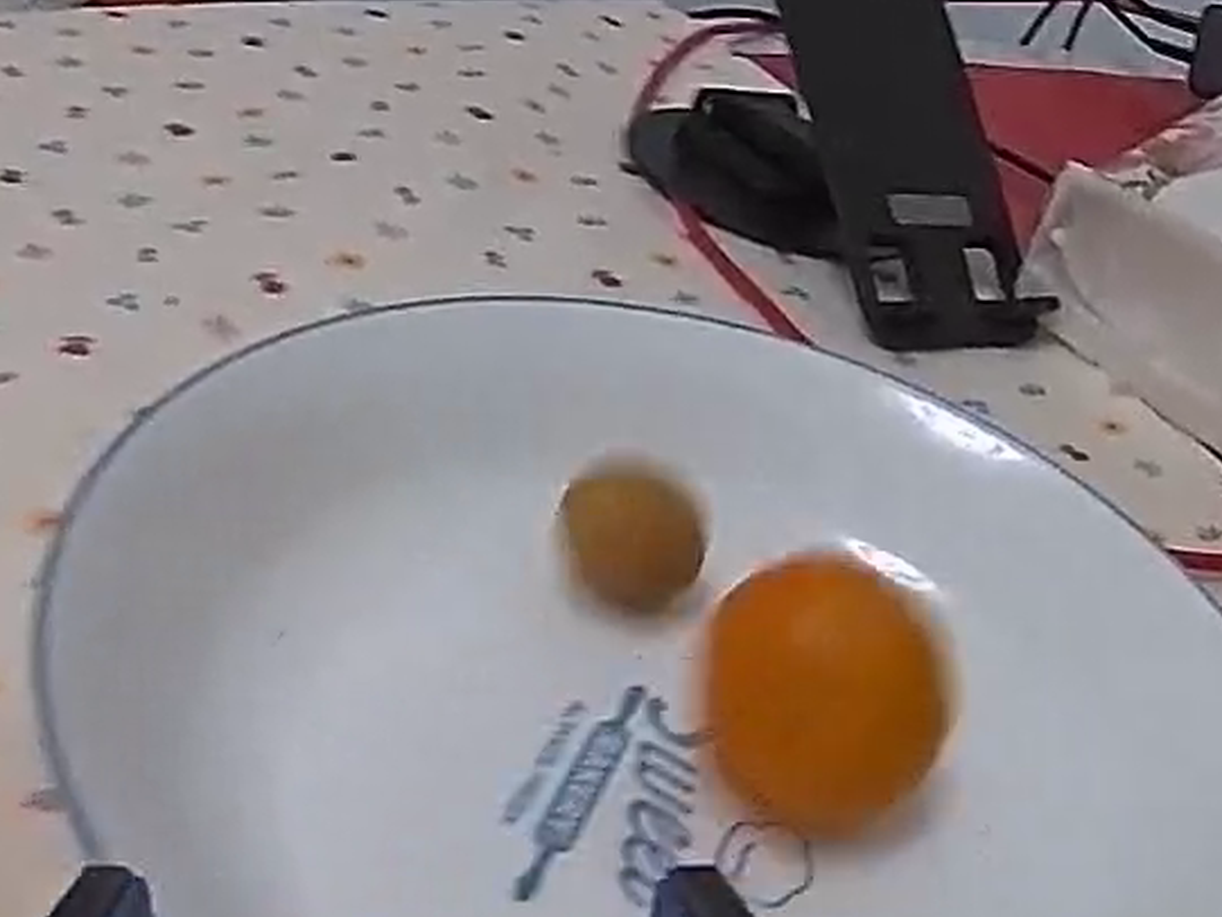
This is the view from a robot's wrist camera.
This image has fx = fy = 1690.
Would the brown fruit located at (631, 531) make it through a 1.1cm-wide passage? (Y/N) N.
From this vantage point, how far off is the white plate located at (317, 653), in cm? Approx. 28.0cm.
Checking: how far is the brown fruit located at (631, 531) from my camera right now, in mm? Approx. 300mm.
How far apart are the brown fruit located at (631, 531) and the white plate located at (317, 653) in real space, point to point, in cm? Approx. 6.2cm.
